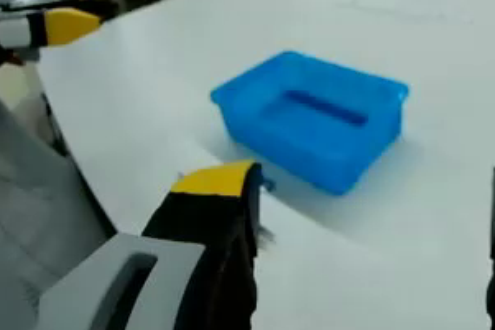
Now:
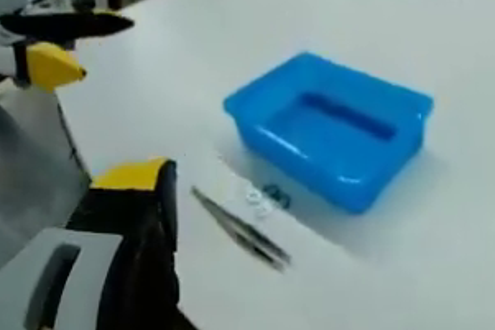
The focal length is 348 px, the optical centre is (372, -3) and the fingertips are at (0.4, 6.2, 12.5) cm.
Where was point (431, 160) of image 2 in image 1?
[410, 145]
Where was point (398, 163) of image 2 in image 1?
[378, 148]
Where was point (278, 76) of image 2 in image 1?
[263, 72]
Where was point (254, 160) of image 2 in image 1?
[238, 148]
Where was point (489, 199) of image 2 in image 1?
[467, 180]
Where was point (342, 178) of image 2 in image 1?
[324, 162]
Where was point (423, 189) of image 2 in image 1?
[403, 172]
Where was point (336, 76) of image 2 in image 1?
[318, 72]
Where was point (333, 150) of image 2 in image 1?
[314, 139]
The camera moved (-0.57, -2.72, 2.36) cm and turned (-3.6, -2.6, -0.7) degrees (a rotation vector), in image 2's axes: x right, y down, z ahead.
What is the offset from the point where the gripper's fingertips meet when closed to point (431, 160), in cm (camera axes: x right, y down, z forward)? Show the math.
Match in image 1: (410, 145)
Lens distortion: too large to triangulate
Depth by eye ≈ 29.9 cm
Right of the camera ≈ 5.5 cm
Down from the camera ≈ 15.3 cm
From the fingertips = (right, down, depth) - fingertips = (5.5, 15.3, 29.9) - (0.4, 6.2, 12.5) = (5.1, 9.1, 17.4) cm
Between the fingers? no
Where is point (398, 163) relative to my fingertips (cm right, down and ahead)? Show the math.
Match in image 1: (378, 148)
Lens distortion: too large to triangulate
Depth by eye ≈ 27.6 cm
Right of the camera ≈ 2.2 cm
Down from the camera ≈ 14.3 cm
From the fingertips = (right, down, depth) - fingertips = (2.2, 14.3, 27.6) - (0.4, 6.2, 12.5) = (1.8, 8.1, 15.1) cm
Between the fingers? no
